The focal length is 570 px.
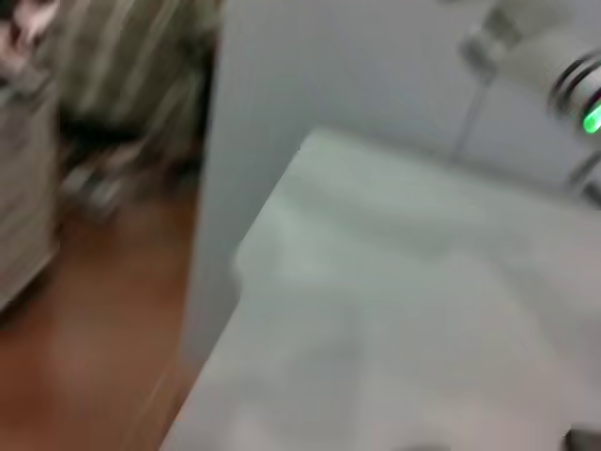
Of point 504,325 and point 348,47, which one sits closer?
point 504,325

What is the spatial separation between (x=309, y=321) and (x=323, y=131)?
1.492 feet

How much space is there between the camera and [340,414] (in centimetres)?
40.8

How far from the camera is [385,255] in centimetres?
60.7

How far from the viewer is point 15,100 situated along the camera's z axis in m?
1.19

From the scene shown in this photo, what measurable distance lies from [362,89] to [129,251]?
46.10 inches

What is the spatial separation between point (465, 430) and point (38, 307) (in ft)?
4.40

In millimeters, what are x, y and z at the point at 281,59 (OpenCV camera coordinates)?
(-38, -248, 845)

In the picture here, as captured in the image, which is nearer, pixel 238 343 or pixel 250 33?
pixel 238 343

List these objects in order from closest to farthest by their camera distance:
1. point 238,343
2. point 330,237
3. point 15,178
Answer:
1. point 238,343
2. point 330,237
3. point 15,178

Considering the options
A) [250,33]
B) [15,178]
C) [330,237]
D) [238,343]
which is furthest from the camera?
[15,178]

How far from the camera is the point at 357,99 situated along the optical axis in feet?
2.78

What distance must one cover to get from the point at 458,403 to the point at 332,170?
0.39m

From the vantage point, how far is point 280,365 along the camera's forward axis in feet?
1.43

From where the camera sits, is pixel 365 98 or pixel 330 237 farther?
pixel 365 98

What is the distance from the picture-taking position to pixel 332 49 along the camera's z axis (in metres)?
0.82

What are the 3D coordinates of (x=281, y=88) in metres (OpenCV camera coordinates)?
(-0.039, -0.210, 0.865)

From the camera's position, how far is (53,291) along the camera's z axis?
154.8cm

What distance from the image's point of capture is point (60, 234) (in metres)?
1.76

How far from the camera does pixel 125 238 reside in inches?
72.00

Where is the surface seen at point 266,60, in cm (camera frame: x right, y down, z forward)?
(-6.1, -24.8, 85.0)

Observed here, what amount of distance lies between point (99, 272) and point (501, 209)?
1243 millimetres

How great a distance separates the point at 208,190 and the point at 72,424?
646 millimetres
